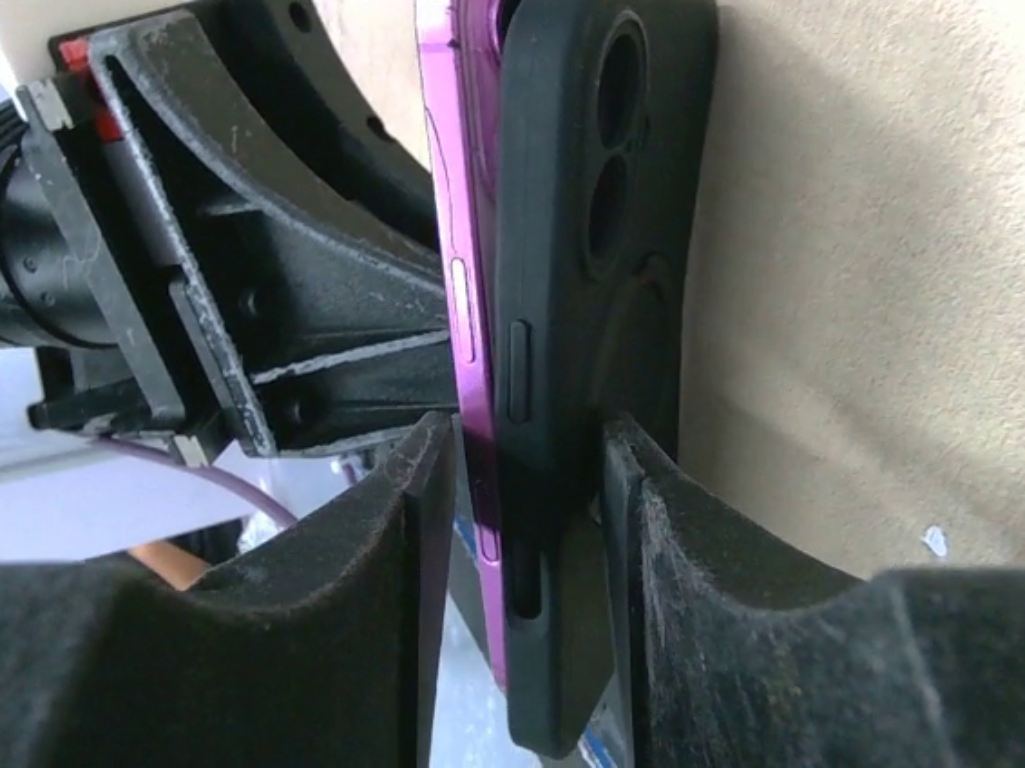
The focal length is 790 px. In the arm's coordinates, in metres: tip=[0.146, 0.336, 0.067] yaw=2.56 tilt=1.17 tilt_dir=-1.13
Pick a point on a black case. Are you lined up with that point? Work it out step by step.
Black case: pixel (613, 38)
Spot straight below the gripper: (751, 372)
Error right in the image ≈ 0.016 m (measured parallel to the ground, though from here the point appears left of the landing spot)
Error up in the image ≈ 0.069 m
Image right, in the arm's axes = (cos(yaw), sin(yaw)) = (cos(2.56), sin(2.56)) = (-0.836, 0.549)
Image up, in the arm's axes = (-sin(yaw), cos(yaw)) = (-0.549, -0.836)
Move = error right × image right + error up × image up = 0.016 × (-0.836, 0.549) + 0.069 × (-0.549, -0.836) = (-0.051, -0.049) m
Goal = tip + move = (0.146, 0.336) + (-0.051, -0.049) = (0.095, 0.287) m
Distance to move = √((-0.051)² + (-0.049)²) = 0.071 m
Lined up (within 0.02 m)? 0.071 ≥ 0.02, so no
